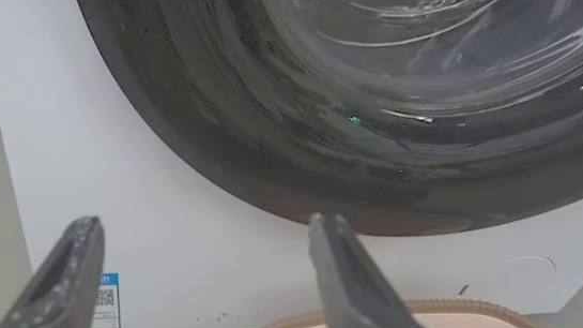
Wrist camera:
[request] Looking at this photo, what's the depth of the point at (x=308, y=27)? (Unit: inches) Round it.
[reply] 14 inches
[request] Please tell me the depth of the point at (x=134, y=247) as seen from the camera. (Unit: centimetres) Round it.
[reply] 45 centimetres
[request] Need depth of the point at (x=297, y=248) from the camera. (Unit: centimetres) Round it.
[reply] 50 centimetres
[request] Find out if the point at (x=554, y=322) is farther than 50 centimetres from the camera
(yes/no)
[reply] yes
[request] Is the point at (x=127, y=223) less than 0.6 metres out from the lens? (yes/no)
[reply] yes
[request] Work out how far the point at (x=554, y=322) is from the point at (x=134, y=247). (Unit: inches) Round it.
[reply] 22 inches
